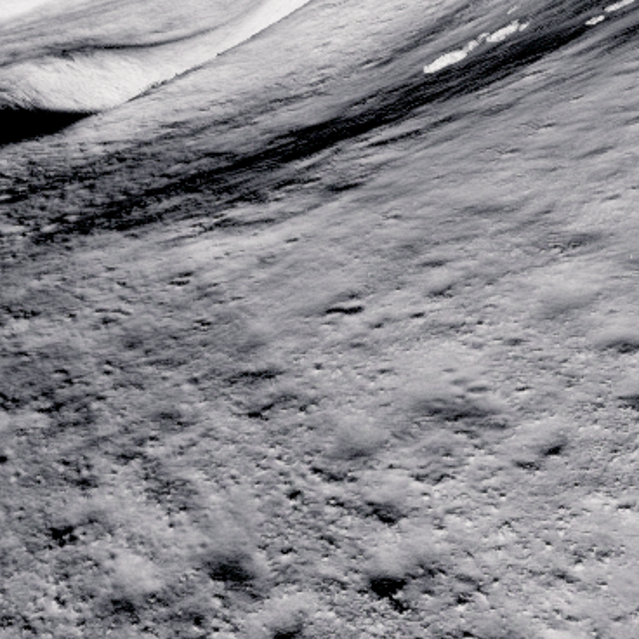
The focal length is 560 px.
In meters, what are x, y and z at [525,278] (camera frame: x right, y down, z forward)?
(3.58, -0.75, 10.60)

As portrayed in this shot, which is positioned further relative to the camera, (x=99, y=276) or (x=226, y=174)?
(x=226, y=174)

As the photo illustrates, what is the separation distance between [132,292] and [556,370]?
41.2 ft

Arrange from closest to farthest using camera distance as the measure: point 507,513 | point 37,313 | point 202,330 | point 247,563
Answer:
point 507,513, point 247,563, point 202,330, point 37,313

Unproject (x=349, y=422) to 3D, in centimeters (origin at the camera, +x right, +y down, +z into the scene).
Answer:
(44, 169, 941)

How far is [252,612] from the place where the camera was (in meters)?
7.31

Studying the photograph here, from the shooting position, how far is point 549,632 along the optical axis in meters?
6.24

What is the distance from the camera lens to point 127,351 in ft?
45.6

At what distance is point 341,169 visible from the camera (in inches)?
756

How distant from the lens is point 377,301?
11751mm

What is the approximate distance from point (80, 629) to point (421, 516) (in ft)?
17.0

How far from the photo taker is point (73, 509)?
32.1 ft

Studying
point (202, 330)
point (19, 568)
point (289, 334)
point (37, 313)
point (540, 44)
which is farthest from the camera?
point (540, 44)

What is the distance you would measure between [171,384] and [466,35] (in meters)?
27.3

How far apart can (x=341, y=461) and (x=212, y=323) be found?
235 inches

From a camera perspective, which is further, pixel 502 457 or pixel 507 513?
pixel 502 457

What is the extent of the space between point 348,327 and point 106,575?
626 cm

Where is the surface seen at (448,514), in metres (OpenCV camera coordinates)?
(1.61, 2.52, 7.60)

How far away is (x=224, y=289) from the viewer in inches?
589

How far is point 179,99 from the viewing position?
4867 centimetres

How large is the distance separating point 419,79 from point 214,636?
83.4 feet

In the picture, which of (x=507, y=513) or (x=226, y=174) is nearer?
(x=507, y=513)

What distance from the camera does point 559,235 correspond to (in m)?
11.2
